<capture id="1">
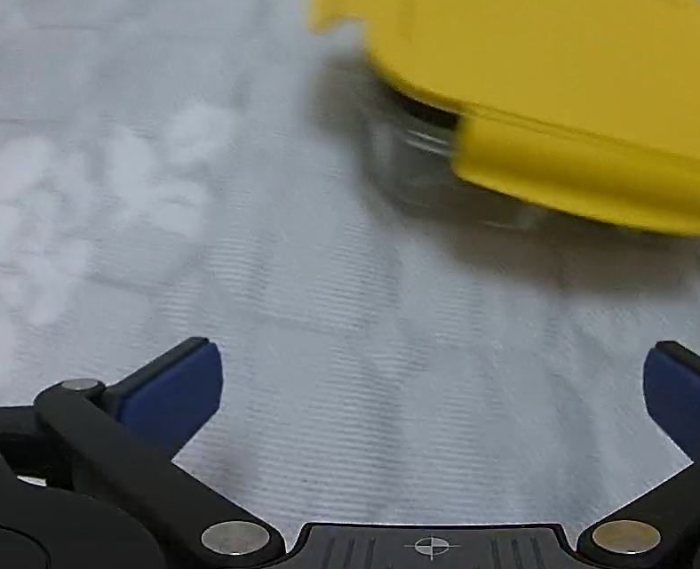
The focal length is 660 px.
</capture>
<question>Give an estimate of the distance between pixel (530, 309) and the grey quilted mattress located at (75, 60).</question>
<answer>I get 0.243 meters.</answer>
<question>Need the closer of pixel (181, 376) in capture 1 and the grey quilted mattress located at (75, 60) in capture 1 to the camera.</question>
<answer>Should be pixel (181, 376) in capture 1.</answer>
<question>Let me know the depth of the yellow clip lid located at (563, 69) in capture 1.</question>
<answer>The camera is 0.237 meters from the yellow clip lid located at (563, 69) in capture 1.</answer>
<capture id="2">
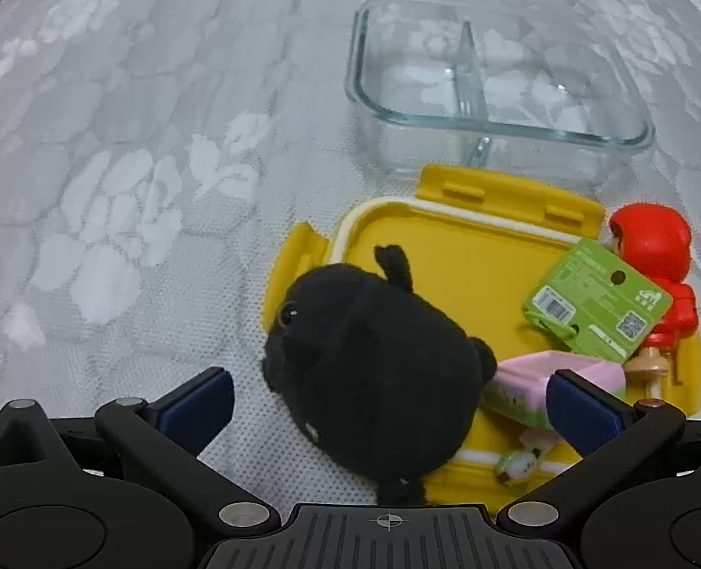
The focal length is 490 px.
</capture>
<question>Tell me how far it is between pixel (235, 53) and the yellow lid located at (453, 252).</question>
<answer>About 0.238 meters, straight-line.</answer>
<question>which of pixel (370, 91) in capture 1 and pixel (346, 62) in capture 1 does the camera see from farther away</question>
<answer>Pixel (346, 62) in capture 1, I'd say.</answer>
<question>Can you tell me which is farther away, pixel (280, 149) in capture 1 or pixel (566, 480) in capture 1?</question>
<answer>Probably pixel (280, 149) in capture 1.</answer>
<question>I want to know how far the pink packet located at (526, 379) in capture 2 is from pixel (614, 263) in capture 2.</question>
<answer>They're about 0.084 meters apart.</answer>
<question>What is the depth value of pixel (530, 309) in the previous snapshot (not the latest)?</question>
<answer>Around 0.254 meters.</answer>
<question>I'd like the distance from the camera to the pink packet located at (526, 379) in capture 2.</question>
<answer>I'd estimate 0.179 meters.</answer>
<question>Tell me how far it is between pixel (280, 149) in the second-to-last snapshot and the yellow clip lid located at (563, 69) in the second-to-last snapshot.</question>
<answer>Looks like 0.123 meters.</answer>
